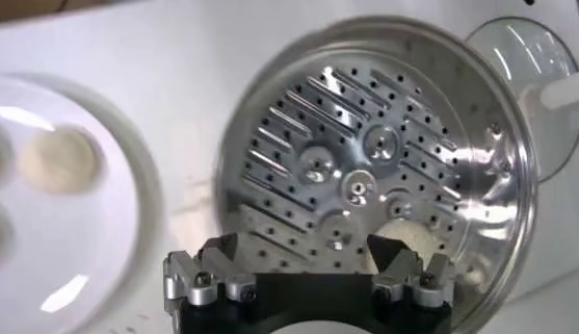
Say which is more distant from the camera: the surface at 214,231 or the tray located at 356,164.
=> the surface at 214,231
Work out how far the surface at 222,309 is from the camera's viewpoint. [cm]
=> roughly 14.2 cm
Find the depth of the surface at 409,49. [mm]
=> roughly 333 mm
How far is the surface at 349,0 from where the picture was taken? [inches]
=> roughly 20.5 in
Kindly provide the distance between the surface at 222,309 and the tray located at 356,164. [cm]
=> roughly 25.0 cm
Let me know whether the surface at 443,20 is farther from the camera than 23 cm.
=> yes
